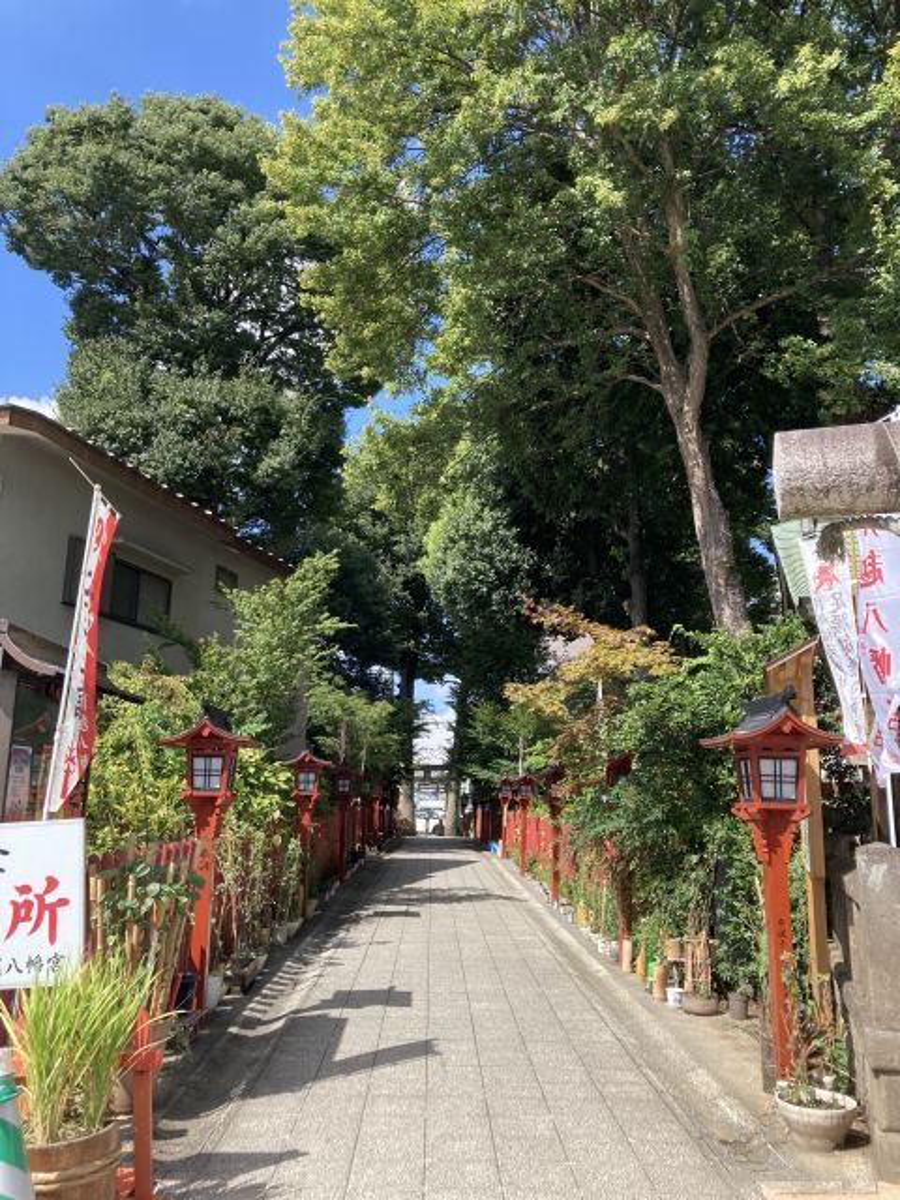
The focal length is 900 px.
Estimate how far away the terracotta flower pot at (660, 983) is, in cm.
866.4
